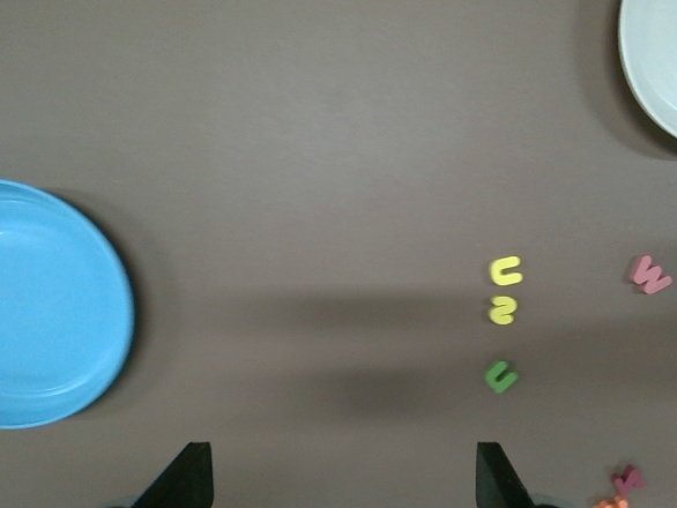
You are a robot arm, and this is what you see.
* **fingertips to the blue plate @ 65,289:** 0.319 metres
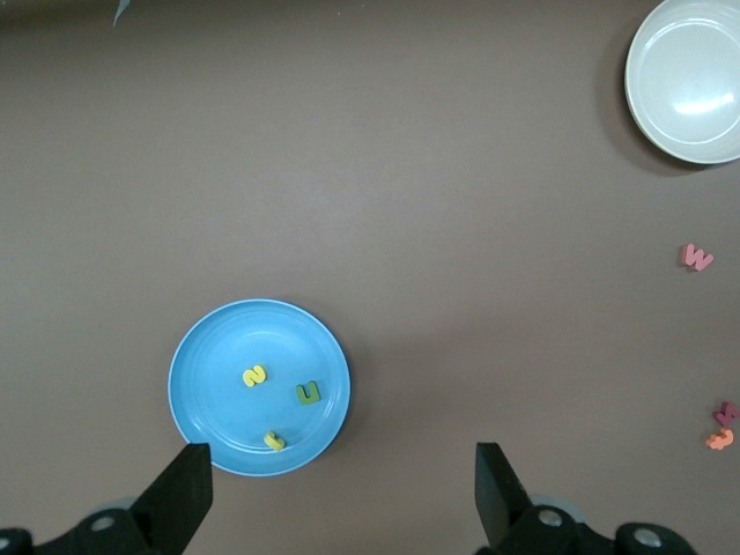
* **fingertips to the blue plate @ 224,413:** 0.388 metres
